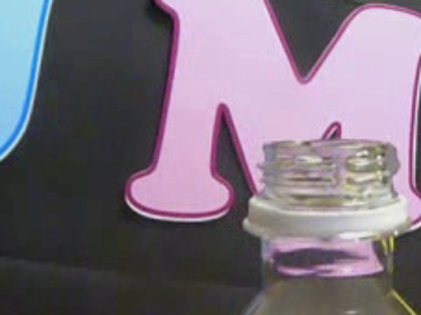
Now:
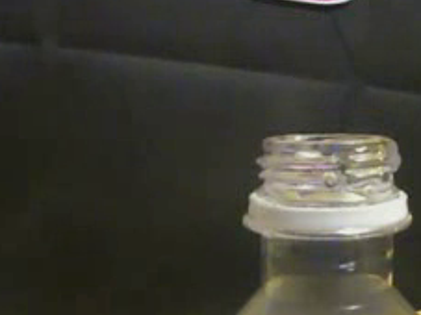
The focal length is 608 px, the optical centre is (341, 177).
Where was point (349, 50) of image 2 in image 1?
[417, 267]
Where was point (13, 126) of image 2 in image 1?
out of view
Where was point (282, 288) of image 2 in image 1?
on the gripper
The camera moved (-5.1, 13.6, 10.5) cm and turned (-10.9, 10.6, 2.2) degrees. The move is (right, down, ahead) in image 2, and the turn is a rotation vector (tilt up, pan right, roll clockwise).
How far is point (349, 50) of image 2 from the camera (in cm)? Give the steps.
Same point in image 1: (417, 267)
Lens distortion: too large to triangulate
Depth by eye ≈ 62.2 cm
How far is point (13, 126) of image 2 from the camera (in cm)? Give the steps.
Same point in image 1: out of view, so can't triangulate
Depth by eye ≈ 43.0 cm
